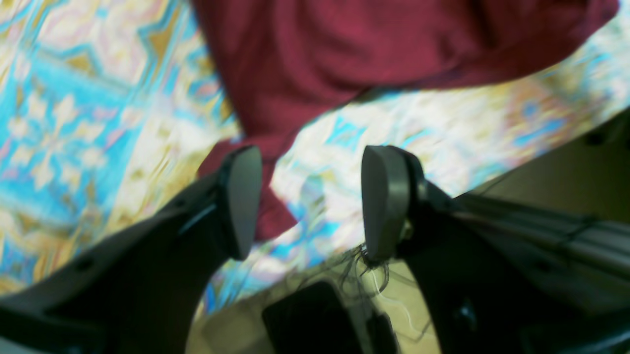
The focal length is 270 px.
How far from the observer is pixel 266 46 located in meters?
0.180

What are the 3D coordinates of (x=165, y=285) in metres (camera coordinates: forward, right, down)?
(0.067, -0.039, 0.027)

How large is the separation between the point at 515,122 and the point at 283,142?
218 millimetres

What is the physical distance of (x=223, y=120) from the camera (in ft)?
0.616

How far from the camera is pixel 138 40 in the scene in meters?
0.171

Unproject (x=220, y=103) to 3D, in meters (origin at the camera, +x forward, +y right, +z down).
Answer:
(0.186, -0.069, -0.054)

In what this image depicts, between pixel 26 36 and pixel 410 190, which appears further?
pixel 26 36

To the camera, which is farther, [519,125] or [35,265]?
[519,125]

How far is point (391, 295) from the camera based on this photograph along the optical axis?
1062mm

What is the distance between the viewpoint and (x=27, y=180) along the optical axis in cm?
16.4

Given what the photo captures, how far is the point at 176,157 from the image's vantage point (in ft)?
0.601

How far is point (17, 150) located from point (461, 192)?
0.325 metres

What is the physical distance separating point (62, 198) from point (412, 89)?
26.2cm

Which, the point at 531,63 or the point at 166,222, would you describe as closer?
the point at 166,222

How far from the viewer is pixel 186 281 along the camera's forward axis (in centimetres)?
7.5

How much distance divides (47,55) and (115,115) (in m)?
0.050

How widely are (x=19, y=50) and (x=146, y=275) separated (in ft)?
0.647

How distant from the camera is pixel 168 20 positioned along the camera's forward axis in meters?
0.174

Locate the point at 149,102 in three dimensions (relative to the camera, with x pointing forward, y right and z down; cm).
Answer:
(17.6, -11.3, -5.2)

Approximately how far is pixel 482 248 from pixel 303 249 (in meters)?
0.163

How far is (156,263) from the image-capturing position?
6.4cm

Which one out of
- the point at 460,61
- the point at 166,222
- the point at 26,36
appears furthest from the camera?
the point at 460,61

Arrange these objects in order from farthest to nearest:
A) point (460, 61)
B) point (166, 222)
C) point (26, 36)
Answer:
point (460, 61), point (26, 36), point (166, 222)
